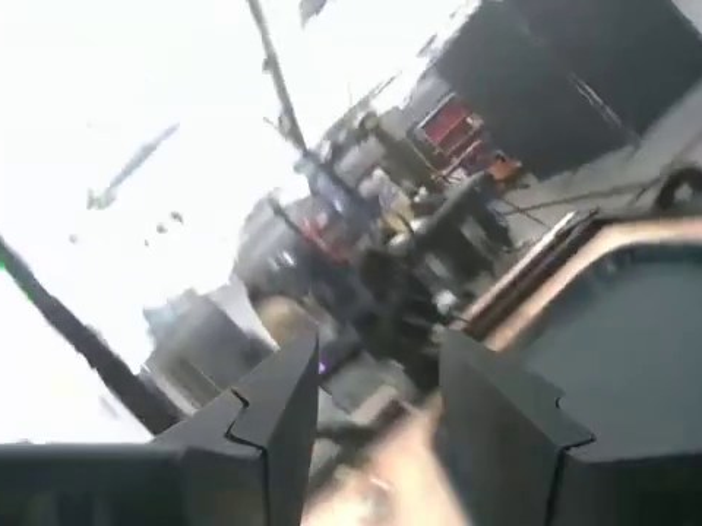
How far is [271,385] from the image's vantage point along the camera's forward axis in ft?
0.248

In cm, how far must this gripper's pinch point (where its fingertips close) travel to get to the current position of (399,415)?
69.1

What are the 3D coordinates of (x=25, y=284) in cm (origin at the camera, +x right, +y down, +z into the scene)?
(-51.4, 3.3, 72.7)

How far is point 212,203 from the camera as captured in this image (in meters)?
3.858

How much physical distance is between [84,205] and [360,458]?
11.946ft

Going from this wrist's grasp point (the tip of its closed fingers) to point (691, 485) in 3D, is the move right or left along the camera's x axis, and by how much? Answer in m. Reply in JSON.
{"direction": "right", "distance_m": 0.023}

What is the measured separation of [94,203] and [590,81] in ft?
13.263

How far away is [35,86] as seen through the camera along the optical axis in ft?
11.030

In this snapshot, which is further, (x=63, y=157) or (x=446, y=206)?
(x=63, y=157)

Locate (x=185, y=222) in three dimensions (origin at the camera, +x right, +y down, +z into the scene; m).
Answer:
(-1.350, -0.326, 3.821)

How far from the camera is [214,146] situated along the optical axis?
12.483 feet

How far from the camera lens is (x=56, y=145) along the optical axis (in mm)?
3481

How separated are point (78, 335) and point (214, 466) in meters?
0.820

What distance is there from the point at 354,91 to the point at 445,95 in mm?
908

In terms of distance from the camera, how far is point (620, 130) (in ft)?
12.898

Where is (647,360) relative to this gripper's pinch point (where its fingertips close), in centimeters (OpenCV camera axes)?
(25.9, 6.8, 32.5)

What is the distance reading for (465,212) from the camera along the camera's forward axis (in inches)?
51.41

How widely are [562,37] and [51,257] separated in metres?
4.378

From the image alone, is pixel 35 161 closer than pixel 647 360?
No

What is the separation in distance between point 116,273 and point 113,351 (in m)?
3.310

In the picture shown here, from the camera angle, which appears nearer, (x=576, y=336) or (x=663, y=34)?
(x=576, y=336)

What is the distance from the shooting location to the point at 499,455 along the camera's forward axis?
7.6cm

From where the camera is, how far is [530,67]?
13.176 ft

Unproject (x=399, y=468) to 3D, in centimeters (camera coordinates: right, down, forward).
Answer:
(6.4, 27.1, 62.9)

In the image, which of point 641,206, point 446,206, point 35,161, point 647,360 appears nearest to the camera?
point 647,360

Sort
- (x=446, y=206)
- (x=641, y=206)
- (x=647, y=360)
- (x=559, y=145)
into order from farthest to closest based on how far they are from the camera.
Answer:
(x=559, y=145)
(x=446, y=206)
(x=641, y=206)
(x=647, y=360)

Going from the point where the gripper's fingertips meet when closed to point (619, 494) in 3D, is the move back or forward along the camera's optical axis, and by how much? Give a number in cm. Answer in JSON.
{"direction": "back", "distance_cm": 5.9}
